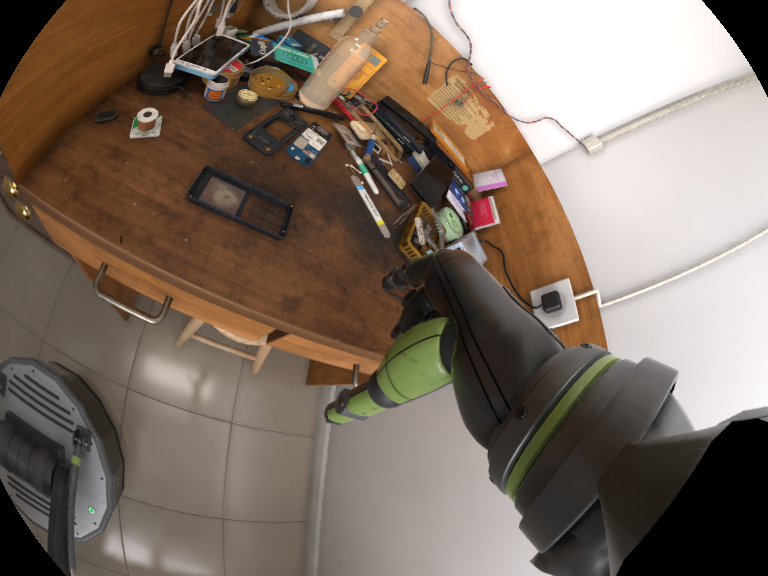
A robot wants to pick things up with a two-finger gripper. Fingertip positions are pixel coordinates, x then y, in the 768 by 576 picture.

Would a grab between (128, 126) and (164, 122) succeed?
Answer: Yes

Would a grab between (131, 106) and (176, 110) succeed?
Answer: No

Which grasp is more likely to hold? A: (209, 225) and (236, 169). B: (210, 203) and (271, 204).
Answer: A

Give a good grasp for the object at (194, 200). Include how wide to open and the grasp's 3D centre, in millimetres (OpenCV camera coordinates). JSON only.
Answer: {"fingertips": [[229, 229], [252, 181]], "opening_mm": 73, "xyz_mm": [-156, -93, 244]}

